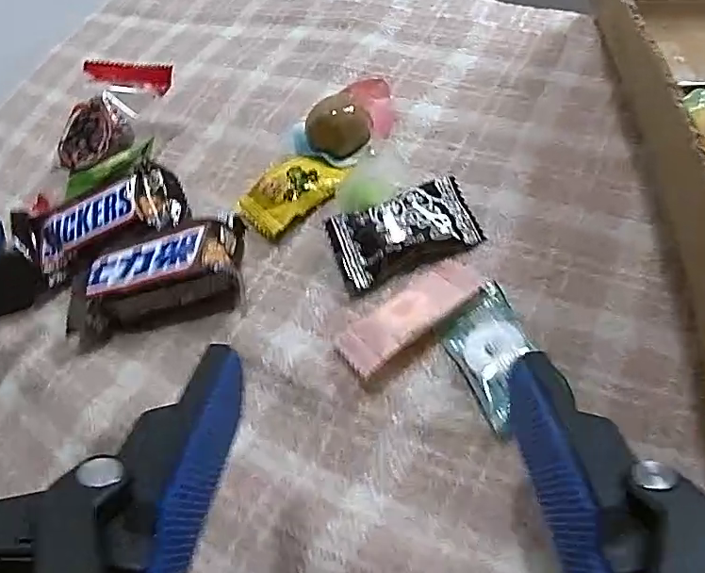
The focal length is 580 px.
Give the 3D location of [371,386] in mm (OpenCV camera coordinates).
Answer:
(6, 31, 178)

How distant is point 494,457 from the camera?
0.516 ft

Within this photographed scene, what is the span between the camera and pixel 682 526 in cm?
6.7

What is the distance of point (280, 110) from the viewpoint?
0.26 metres

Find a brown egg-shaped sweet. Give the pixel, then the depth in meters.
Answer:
(338,126), 0.226 meters

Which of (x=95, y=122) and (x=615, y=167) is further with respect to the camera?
(x=95, y=122)

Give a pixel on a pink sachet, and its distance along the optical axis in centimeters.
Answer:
(410, 325), 18.0 centimeters

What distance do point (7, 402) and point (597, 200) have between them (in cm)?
24.0

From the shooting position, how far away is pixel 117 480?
2.91 inches

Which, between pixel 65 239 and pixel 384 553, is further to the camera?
pixel 65 239

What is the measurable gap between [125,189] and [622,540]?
8.61 inches

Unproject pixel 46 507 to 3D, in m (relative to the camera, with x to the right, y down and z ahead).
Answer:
(-0.041, 0.031, 0.067)

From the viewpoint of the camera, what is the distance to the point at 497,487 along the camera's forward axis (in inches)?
5.99

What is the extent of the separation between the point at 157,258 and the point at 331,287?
6.3 centimetres

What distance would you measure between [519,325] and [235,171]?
13.8 cm

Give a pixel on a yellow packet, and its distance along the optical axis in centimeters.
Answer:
(287,188), 21.8 centimeters

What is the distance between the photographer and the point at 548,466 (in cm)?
9.3

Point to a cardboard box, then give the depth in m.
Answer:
(678, 126), 0.135 m

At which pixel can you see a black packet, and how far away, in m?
(404, 231), 0.196 m

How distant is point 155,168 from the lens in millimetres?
239

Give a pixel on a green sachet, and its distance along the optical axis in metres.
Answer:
(483,353), 0.171 metres

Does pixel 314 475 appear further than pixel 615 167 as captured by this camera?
No

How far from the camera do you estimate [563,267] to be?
0.604 ft
